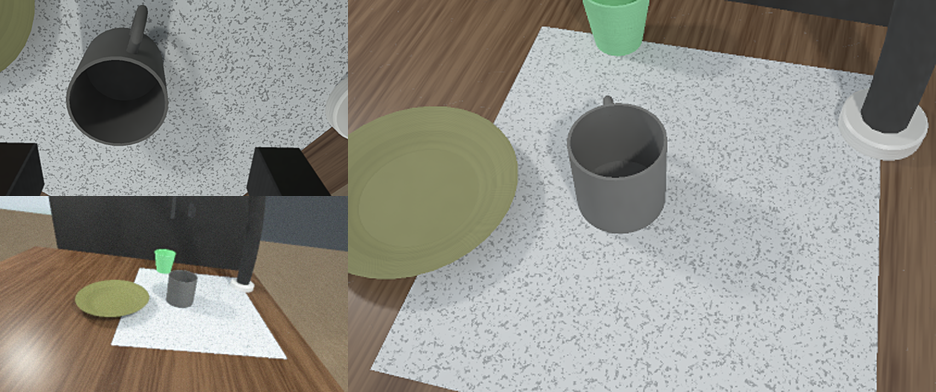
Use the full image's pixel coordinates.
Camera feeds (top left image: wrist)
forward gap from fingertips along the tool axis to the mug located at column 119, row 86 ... 24.2cm
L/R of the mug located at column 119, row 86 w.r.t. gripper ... left
